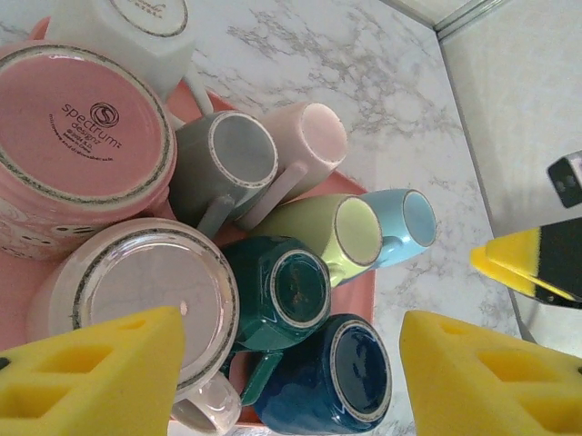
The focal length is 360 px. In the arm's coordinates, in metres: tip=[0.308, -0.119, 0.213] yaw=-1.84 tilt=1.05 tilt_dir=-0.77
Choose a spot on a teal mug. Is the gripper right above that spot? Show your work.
Teal mug: at (285, 292)
Going straight down, the gripper lands at: (106, 334)
Error right in the image ≈ 0.067 m
Error up in the image ≈ 0.025 m
Image right, in the arm's axes = (cos(yaw), sin(yaw)) = (cos(-1.84), sin(-1.84)) = (-0.266, -0.964)
Image up, in the arm's axes = (-sin(yaw), cos(yaw)) = (0.964, -0.266)
Move = error right · image right + error up · image up = 0.067 · (-0.266, -0.964) + 0.025 · (0.964, -0.266) = (0.006, -0.071) m
New position = tip + move = (0.308, -0.119) + (0.006, -0.071) = (0.314, -0.190) m
Length of the move = √(0.006² + (-0.071)²) = 0.071 m
Lined up (within 0.02 m)? 0.071 ≥ 0.02, so no
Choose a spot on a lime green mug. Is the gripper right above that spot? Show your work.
Lime green mug: at (332, 232)
Going straight down, the gripper lands at: (106, 334)
Error right in the image ≈ 0.117 m
Error up in the image ≈ 0.074 m
Image right, in the arm's axes = (cos(yaw), sin(yaw)) = (cos(-1.84), sin(-1.84)) = (-0.266, -0.964)
Image up, in the arm's axes = (-sin(yaw), cos(yaw)) = (0.964, -0.266)
Move = error right · image right + error up · image up = 0.117 · (-0.266, -0.964) + 0.074 · (0.964, -0.266) = (0.040, -0.132) m
New position = tip + move = (0.308, -0.119) + (0.040, -0.132) = (0.348, -0.251) m
Length of the move = √(0.040² + (-0.132)²) = 0.138 m
Lined up (within 0.02 m)? 0.138 ≥ 0.02, so no
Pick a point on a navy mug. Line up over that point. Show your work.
Navy mug: at (340, 377)
Going straight down, the gripper lands at: (106, 334)
Error right in the image ≈ 0.131 m
Error up in the image ≈ -0.025 m
Image right, in the arm's axes = (cos(yaw), sin(yaw)) = (cos(-1.84), sin(-1.84)) = (-0.266, -0.964)
Image up, in the arm's axes = (-sin(yaw), cos(yaw)) = (0.964, -0.266)
Move = error right · image right + error up · image up = 0.131 · (-0.266, -0.964) + (-0.025) · (0.964, -0.266) = (-0.059, -0.120) m
New position = tip + move = (0.308, -0.119) + (-0.059, -0.120) = (0.249, -0.239) m
Length of the move = √((-0.059)² + (-0.120)²) = 0.134 m
Lined up to begin with (within 0.02 m)? 0.134 ≥ 0.02, so no
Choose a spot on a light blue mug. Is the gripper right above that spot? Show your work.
Light blue mug: at (405, 222)
Going straight down, the gripper lands at: (106, 334)
Error right in the image ≈ 0.206 m
Error up in the image ≈ 0.099 m
Image right, in the arm's axes = (cos(yaw), sin(yaw)) = (cos(-1.84), sin(-1.84)) = (-0.266, -0.964)
Image up, in the arm's axes = (-sin(yaw), cos(yaw)) = (0.964, -0.266)
Move = error right · image right + error up · image up = 0.206 · (-0.266, -0.964) + 0.099 · (0.964, -0.266) = (0.041, -0.225) m
New position = tip + move = (0.308, -0.119) + (0.041, -0.225) = (0.349, -0.344) m
Length of the move = √(0.041² + (-0.225)²) = 0.229 m
Lined up (within 0.02 m)? 0.229 ≥ 0.02, so no
